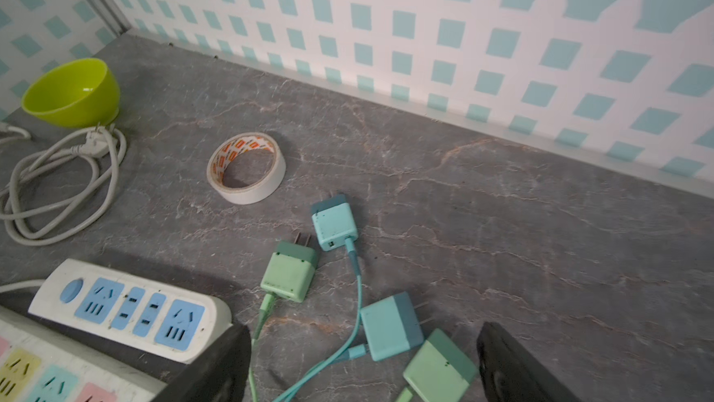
(1) Would lining up on the short white power strip @ (x=164, y=319) mean heading right?
Solution: no
(2) What's the forward offset of the short white power strip @ (x=164, y=319) from the fingertips along the tool axis, in meters? Just the number.
Solution: 0.108
